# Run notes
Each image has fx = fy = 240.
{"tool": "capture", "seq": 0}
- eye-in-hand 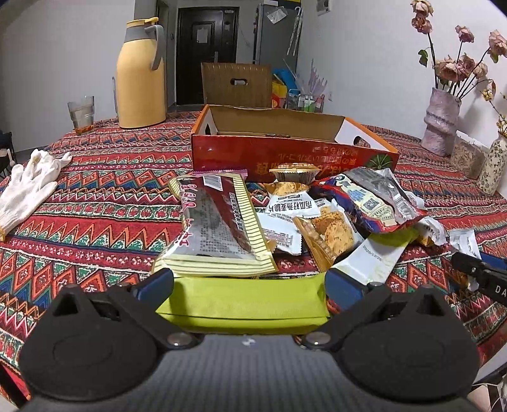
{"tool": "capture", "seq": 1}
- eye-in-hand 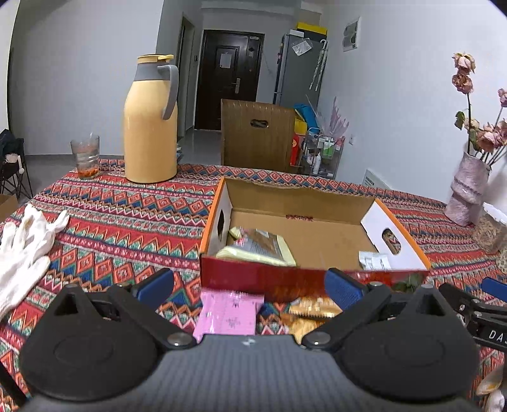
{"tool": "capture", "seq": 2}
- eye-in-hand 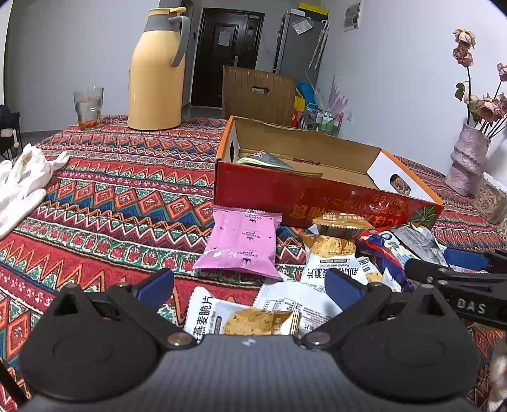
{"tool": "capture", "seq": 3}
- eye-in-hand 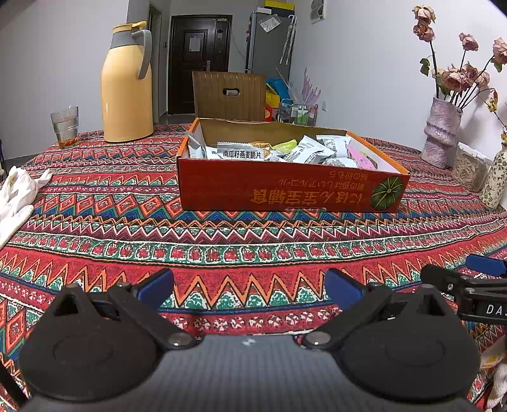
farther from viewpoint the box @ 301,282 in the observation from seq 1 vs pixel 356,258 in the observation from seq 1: pixel 356,258 in the observation from seq 1
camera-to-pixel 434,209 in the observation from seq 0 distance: 0.33 metres
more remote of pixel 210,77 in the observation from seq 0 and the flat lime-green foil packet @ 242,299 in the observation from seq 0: pixel 210,77 in the observation from seq 0
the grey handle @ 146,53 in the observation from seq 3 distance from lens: 0.41 metres
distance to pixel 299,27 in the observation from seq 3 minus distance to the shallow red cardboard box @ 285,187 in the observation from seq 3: 1.90 metres
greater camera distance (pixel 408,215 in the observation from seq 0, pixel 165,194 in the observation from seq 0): pixel 165,194 in the observation from seq 0
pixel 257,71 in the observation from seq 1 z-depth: 4.08 metres
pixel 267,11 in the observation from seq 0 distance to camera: 2.20 metres
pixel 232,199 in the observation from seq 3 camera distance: 0.29 metres
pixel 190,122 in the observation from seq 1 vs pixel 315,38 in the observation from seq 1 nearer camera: pixel 315,38 in the observation from seq 1
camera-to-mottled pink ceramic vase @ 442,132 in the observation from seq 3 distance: 0.57 metres
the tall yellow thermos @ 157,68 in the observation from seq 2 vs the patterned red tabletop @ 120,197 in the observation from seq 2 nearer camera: the patterned red tabletop
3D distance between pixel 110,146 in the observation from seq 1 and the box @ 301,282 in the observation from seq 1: 3.08 metres
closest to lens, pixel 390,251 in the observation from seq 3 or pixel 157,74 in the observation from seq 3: pixel 390,251 in the observation from seq 3
